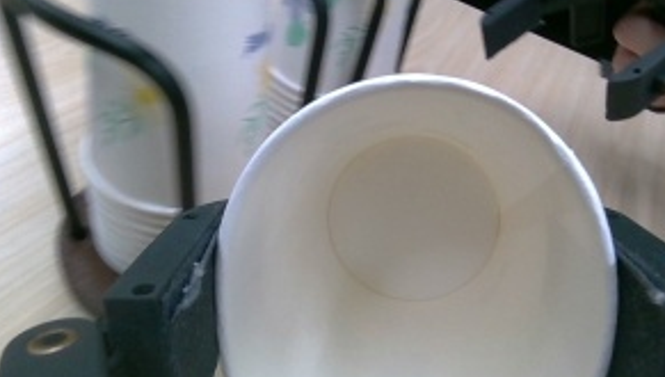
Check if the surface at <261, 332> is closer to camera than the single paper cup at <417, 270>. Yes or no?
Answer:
yes
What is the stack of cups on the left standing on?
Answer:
a brown base
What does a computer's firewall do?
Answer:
It monitors network traffic and blocks connections that its rules don't allow.
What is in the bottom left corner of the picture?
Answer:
It is a dark part with a brass-coloured ring around a hole.
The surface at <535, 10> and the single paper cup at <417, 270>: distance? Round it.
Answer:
They're about 9 inches apart.
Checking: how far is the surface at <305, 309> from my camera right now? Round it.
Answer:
Depth: 4 inches.
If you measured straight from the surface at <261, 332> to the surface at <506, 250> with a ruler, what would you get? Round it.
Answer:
~2 inches
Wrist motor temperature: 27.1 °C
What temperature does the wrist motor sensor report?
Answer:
The wrist motor sensor reports 27.1 °C.
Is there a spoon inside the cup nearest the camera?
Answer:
No, that cup is empty.
